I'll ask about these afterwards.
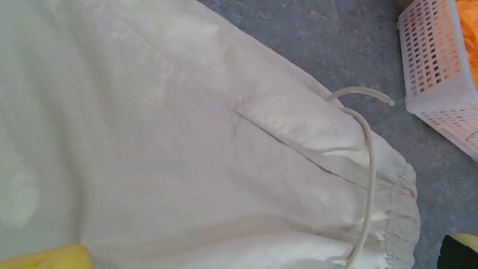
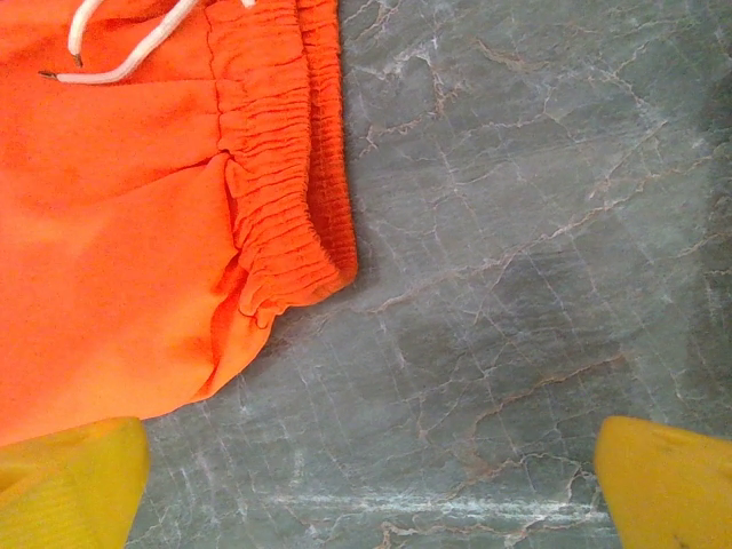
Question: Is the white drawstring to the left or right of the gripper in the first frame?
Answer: right

